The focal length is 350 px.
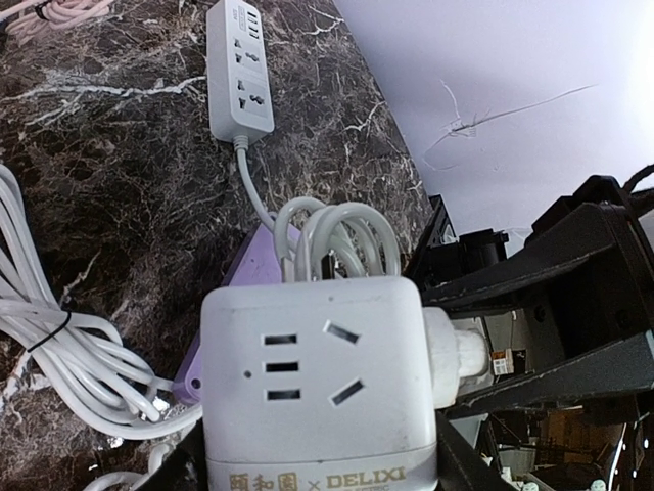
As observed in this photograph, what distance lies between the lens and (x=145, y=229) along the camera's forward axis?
0.22 m

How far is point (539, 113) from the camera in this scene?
54.6 cm

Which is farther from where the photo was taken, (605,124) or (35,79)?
(605,124)

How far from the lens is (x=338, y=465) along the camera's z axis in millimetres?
66

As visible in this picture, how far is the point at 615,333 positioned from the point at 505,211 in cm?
67.5

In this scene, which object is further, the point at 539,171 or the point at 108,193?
the point at 539,171

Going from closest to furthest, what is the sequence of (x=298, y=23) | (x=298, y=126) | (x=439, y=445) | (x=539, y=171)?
(x=439, y=445) → (x=298, y=126) → (x=298, y=23) → (x=539, y=171)

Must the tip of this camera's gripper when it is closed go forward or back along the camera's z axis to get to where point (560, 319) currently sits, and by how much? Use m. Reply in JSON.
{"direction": "forward", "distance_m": 0.034}

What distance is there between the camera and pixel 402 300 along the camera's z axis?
3.13 inches

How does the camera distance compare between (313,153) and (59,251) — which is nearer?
(59,251)

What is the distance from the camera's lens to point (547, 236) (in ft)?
0.34

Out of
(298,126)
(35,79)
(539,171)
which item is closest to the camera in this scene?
(35,79)

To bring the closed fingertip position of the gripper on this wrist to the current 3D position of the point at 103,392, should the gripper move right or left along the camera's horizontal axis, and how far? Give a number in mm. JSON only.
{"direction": "left", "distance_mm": 117}

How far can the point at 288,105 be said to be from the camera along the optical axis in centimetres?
37.1

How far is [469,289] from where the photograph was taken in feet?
0.34

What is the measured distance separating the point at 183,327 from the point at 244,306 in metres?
0.17

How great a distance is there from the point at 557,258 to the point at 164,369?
0.23 meters

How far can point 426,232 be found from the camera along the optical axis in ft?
1.99

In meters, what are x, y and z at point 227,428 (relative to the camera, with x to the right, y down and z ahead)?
(-0.020, 0.040, 0.069)

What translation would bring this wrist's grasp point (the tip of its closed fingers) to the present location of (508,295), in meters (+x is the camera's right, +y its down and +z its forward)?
(0.075, -0.034, 0.035)

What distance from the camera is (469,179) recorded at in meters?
0.69

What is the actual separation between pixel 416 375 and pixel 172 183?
0.739ft

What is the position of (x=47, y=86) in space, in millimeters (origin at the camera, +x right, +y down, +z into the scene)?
(-180, -107, 168)

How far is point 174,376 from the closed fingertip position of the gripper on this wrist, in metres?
0.16

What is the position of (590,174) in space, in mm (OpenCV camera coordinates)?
(555, -148, 557)

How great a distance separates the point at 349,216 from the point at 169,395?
167 mm

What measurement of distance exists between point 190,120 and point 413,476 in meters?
0.28
